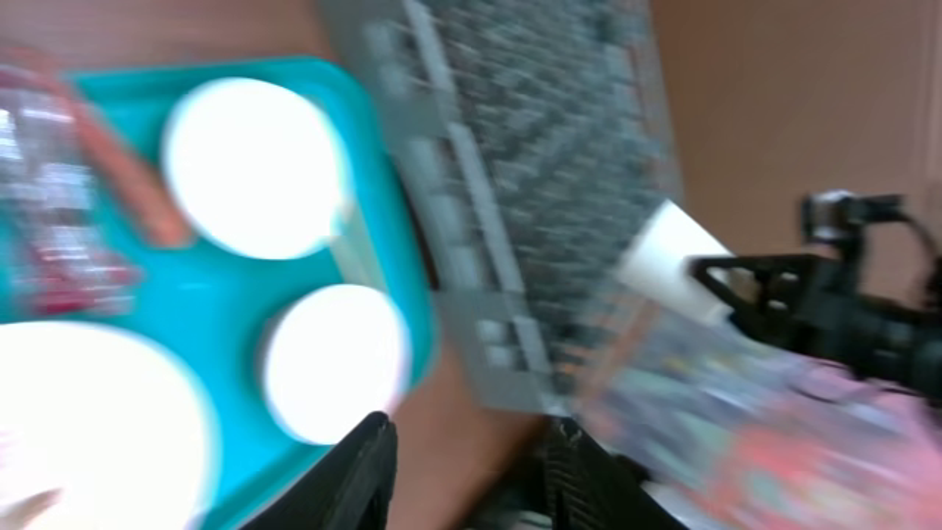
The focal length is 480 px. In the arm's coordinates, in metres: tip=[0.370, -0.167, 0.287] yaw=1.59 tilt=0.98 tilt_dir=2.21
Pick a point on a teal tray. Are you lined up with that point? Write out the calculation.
Teal tray: pixel (211, 293)
Spot straight below the gripper: (97, 336)
Error right in the picture ≈ 0.069 m
Error up in the picture ≈ 0.024 m
Picture right, in the arm's axes = (cos(yaw), sin(yaw)) = (cos(1.59), sin(1.59)) = (-0.019, 1.000)
Picture up, in the arm's axes = (-sin(yaw), cos(yaw)) = (-1.000, -0.019)
Move = error right · picture right + error up · picture up = 0.069 · (-0.019, 1.000) + 0.024 · (-1.000, -0.019) = (-0.025, 0.069) m
New position = tip + move = (0.370, -0.167) + (-0.025, 0.069) = (0.345, -0.098) m
Length of the move = √((-0.025)² + 0.069²) = 0.073 m
Lined up (within 0.02 m)? 0.073 ≥ 0.02, so no
